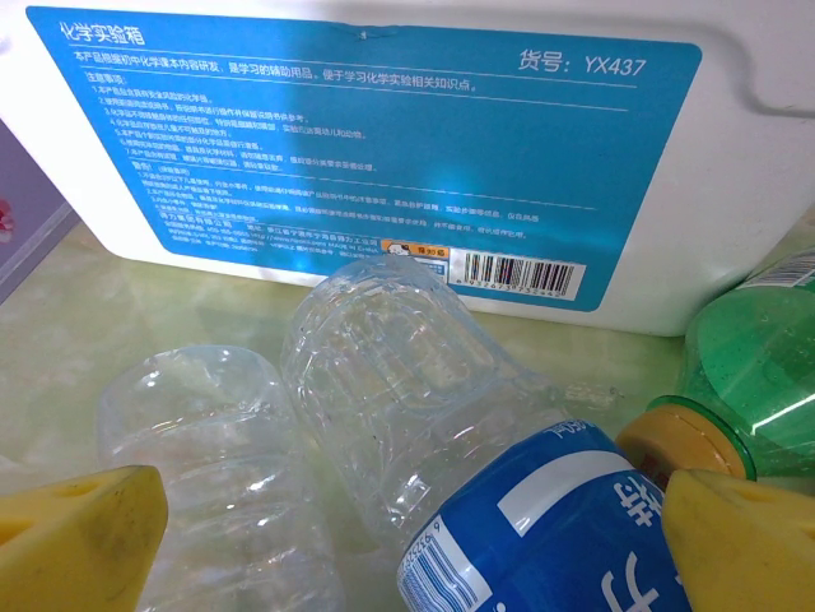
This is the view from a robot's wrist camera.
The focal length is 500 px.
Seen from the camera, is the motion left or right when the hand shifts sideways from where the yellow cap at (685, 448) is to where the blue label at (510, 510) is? left
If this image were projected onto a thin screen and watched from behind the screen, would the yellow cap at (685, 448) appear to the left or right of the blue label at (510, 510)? left
